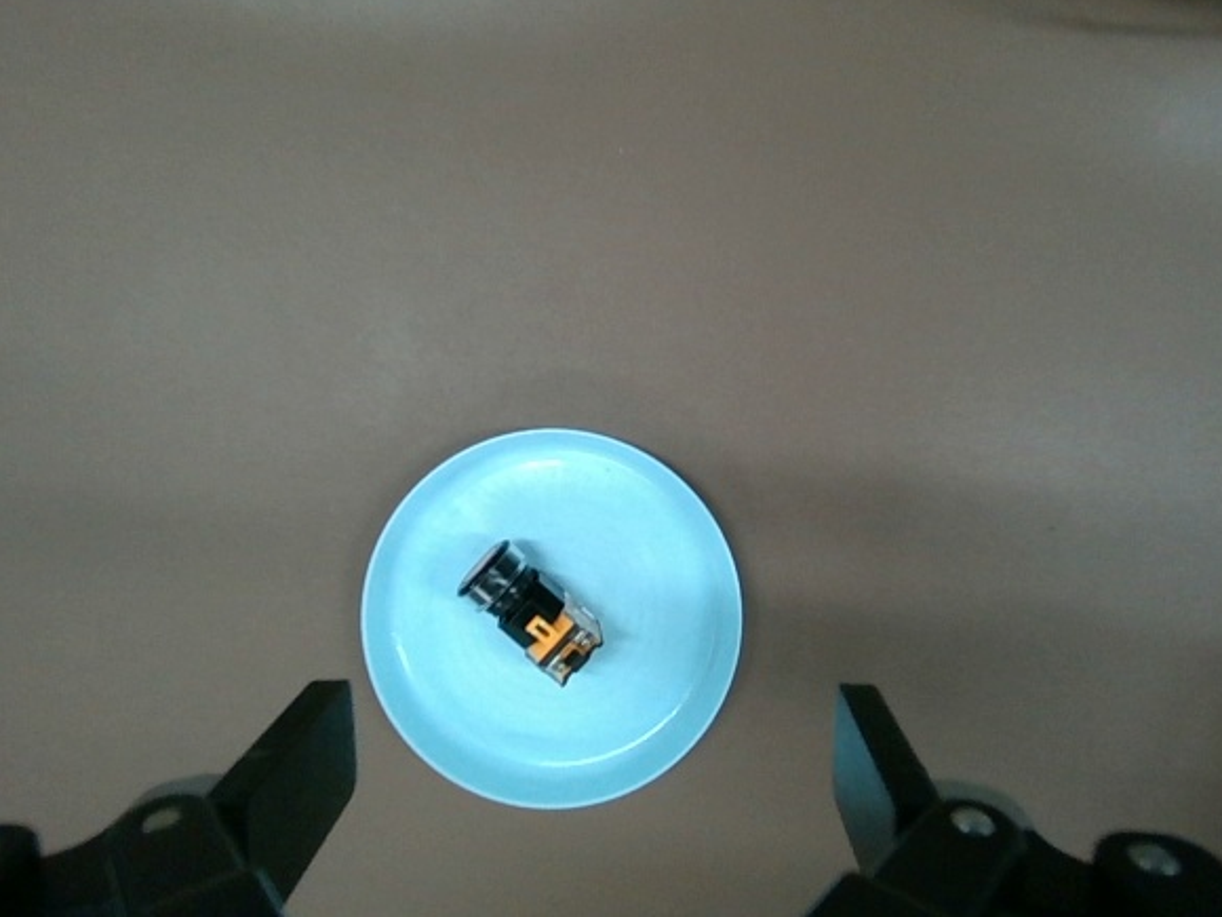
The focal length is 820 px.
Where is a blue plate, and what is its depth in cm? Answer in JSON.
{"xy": [599, 515], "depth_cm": 41.3}
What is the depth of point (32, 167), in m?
0.419
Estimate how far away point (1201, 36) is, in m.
0.423
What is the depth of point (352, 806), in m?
0.416
